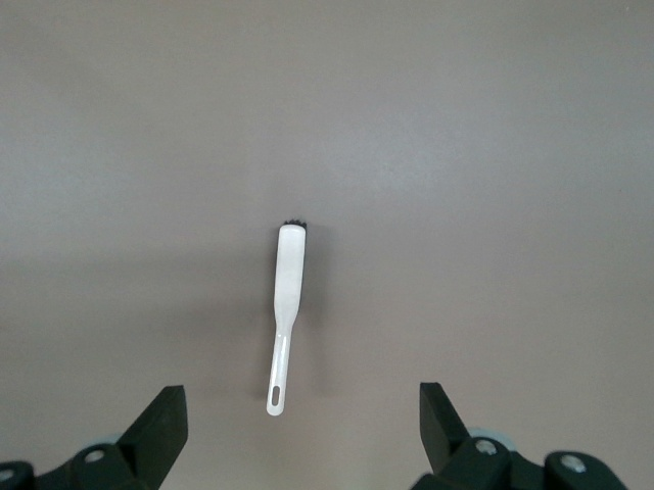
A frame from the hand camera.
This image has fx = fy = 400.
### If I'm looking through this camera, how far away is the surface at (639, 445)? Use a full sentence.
Looking through the camera, the surface at (639, 445) is about 66.3 cm away.

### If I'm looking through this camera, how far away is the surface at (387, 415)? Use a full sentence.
Looking through the camera, the surface at (387, 415) is about 65.9 cm away.

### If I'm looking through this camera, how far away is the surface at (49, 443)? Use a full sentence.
Looking through the camera, the surface at (49, 443) is about 66.9 cm away.

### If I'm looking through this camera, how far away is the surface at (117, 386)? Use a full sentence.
Looking through the camera, the surface at (117, 386) is about 65.5 cm away.

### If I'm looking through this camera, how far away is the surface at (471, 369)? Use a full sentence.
Looking through the camera, the surface at (471, 369) is about 64.7 cm away.

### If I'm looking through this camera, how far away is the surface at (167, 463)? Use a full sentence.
Looking through the camera, the surface at (167, 463) is about 14.0 cm away.

